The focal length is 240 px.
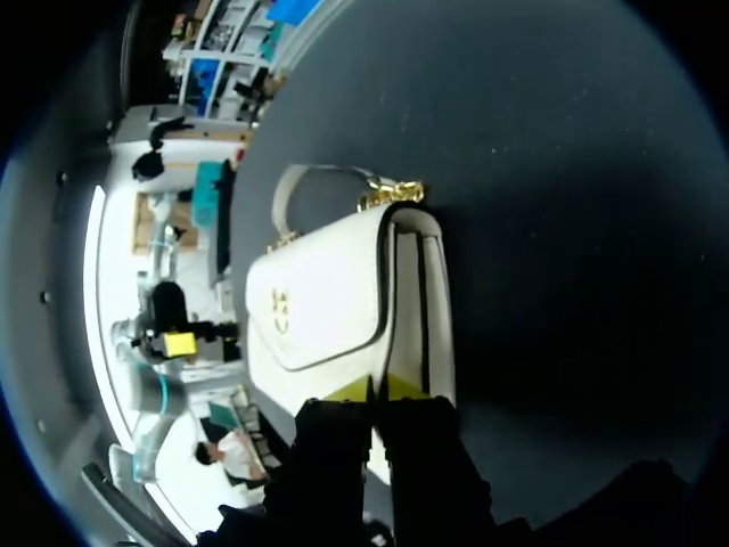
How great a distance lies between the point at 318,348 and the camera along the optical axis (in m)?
0.120

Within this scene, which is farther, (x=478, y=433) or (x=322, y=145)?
(x=322, y=145)

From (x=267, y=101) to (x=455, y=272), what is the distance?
2114mm

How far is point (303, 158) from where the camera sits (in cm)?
23.6

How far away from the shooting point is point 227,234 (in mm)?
1125

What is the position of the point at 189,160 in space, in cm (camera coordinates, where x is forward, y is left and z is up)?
(224.2, 252.9, 167.6)

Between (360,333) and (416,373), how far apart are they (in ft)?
0.110

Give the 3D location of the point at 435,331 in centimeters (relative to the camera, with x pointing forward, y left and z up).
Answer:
(10.9, -2.8, -2.2)

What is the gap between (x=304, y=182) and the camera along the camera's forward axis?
233 millimetres

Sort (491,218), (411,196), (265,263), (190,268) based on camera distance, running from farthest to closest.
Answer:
1. (190,268)
2. (265,263)
3. (411,196)
4. (491,218)

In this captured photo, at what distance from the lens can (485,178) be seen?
97mm

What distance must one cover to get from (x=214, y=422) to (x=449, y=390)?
192.6 cm

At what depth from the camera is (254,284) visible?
7.63 inches

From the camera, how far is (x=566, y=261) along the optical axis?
0.073 meters

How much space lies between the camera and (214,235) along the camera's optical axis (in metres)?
1.149

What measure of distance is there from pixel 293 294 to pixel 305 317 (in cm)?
1.9

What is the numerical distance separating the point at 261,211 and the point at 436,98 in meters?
0.344

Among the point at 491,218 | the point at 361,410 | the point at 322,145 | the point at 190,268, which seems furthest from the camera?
the point at 190,268

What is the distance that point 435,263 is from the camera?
0.114 meters

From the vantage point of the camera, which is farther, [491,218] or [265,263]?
[265,263]

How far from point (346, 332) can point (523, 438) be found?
103 millimetres

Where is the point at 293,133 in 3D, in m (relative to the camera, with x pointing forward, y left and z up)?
(0.264, 0.109, 0.198)

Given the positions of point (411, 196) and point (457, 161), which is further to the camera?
point (411, 196)
